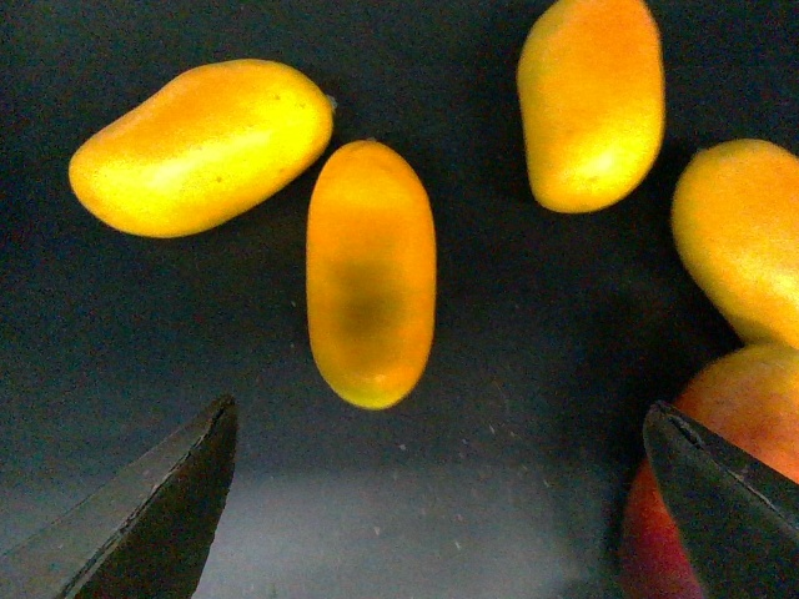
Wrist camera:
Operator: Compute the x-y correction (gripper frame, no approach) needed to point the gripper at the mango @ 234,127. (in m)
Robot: Left: 0.076 m, up: 0.031 m
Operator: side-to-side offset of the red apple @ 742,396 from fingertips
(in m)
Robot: Right: 0.108 m
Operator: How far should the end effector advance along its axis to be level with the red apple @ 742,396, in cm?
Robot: About 5.4 cm
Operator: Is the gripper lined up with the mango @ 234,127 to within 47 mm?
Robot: No
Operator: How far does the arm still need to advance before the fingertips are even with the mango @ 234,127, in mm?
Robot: About 136 mm
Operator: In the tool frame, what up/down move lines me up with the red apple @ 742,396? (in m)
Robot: Down: 0.041 m
